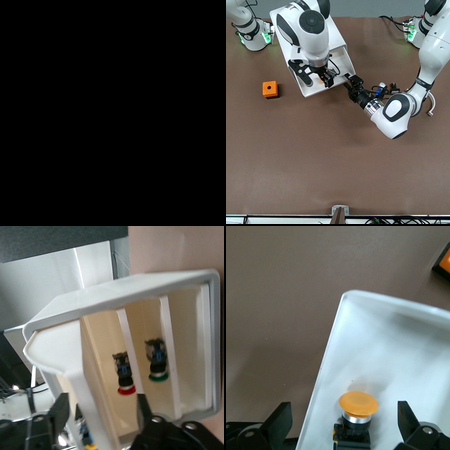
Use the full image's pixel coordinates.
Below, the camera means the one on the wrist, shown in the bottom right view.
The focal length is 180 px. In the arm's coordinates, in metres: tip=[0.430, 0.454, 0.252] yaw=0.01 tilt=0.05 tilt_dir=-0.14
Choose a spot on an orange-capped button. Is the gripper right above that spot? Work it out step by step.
Orange-capped button: pixel (358, 404)
Where the gripper would land: (344, 402)
Error right in the image ≈ 0.013 m
Error up in the image ≈ -0.001 m
Image right, in the arm's axes = (cos(yaw), sin(yaw)) = (cos(0.01), sin(0.01)) = (1.000, 0.010)
Image up, in the arm's axes = (-sin(yaw), cos(yaw)) = (-0.010, 1.000)
Move = error right × image right + error up × image up = 0.013 × (1.000, 0.010) + (-0.001) × (-0.010, 1.000) = (0.013, -0.001) m
Goal = tip + move = (0.430, 0.454) + (0.013, -0.001) = (0.443, 0.453) m
Length of the move = √(0.013² + (-0.001)²) = 0.013 m
Lined up (within 0.02 m)? 0.013 < 0.02, so yes
